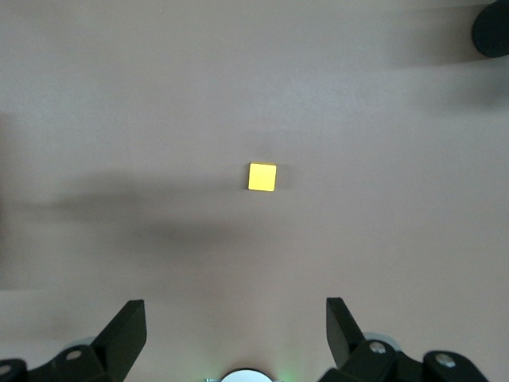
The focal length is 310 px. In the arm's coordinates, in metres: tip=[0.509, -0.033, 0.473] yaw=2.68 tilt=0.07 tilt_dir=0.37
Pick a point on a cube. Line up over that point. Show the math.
Cube: pixel (263, 177)
Going straight down, the gripper lands at: (259, 186)
Offset right in the image ≈ 0.009 m
Offset up in the image ≈ 0.017 m
Image right, in the arm's axes = (cos(yaw), sin(yaw)) = (cos(2.68), sin(2.68)) = (-0.895, 0.445)
Image up, in the arm's axes = (-sin(yaw), cos(yaw)) = (-0.445, -0.895)
Move = offset right × image right + offset up × image up = 0.009 × (-0.895, 0.445) + 0.017 × (-0.445, -0.895) = (-0.016, -0.011) m
Target = tip + move = (0.509, -0.033) + (-0.016, -0.011) = (0.493, -0.044) m
Length of the move = √((-0.016)² + (-0.011)²) = 0.019 m
Lined up already (within 0.02 m)? 0.019 < 0.02, so yes
